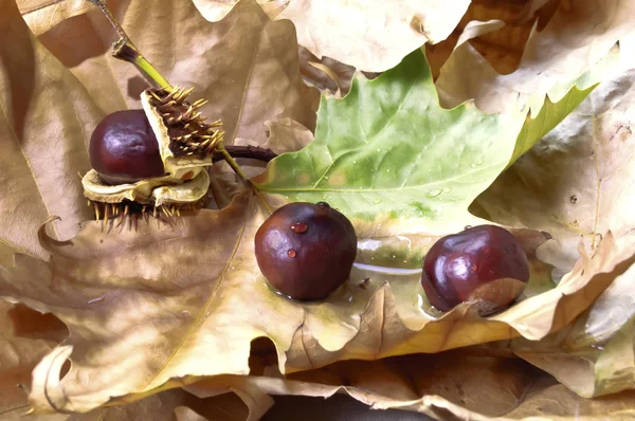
**Question:** Please tell me how long the fallen leaf at (409, 151) is. A rough figure will do.
**Answer:** 12 centimeters

**Question:** Can you tell how far the horse chestnut at (475, 270) is from the camera? A rough figure will do.
**Answer:** 25 centimeters

**Question:** If you stretched a string from the open spiky husk at (175, 157) straight to the horse chestnut at (475, 270), how long would it be? A rough figure will do.
**Answer:** 9 centimeters

